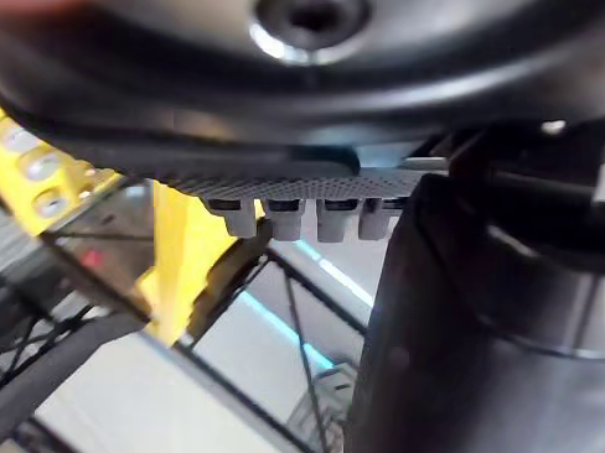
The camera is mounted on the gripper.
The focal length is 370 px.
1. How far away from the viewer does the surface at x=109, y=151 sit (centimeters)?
6.0cm.
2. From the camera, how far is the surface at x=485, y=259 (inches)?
1.7in.
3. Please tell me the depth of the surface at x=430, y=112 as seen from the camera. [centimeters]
4.8cm.
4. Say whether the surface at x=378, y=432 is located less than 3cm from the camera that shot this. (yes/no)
No.
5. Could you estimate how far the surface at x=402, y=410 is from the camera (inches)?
2.0in.
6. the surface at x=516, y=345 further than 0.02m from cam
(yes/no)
Yes.
